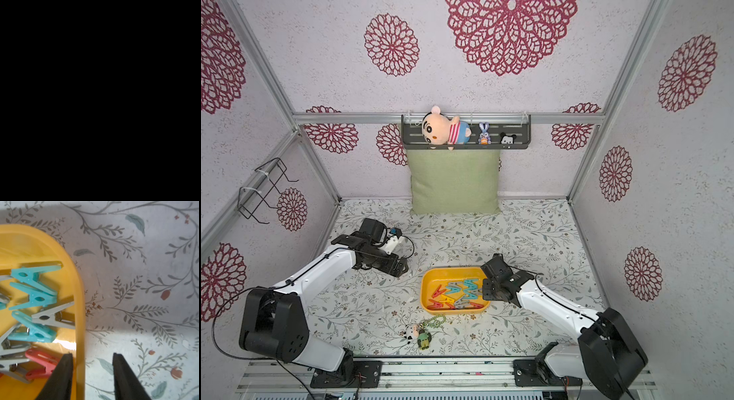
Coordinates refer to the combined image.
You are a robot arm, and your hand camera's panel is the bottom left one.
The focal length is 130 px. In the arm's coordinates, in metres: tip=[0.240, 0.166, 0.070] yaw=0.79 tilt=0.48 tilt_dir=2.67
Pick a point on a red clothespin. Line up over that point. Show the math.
Red clothespin: pixel (42, 359)
Spot straight below the gripper: (93, 362)
Offset right in the image ≈ -0.064 m
Offset up in the image ≈ -0.025 m (as if seen from straight overhead; perspective puts the point's pixel above the landing spot)
Image right, in the arm's axes = (cos(yaw), sin(yaw)) = (cos(0.79), sin(0.79)) = (0.704, 0.710)
Image up, in the arm's axes = (-sin(yaw), cos(yaw)) = (-0.710, 0.704)
Move = offset right · image right + offset up · image up = -0.064 · (0.704, 0.710) + (-0.025) · (-0.710, 0.704) = (-0.027, -0.063) m
Goal = tip + move = (0.240, 0.166) + (-0.027, -0.063) = (0.213, 0.103) m
Length of the move = √((-0.027)² + (-0.063)²) = 0.069 m
Lined up to begin with (within 0.02 m)? 0.069 ≥ 0.02, so no
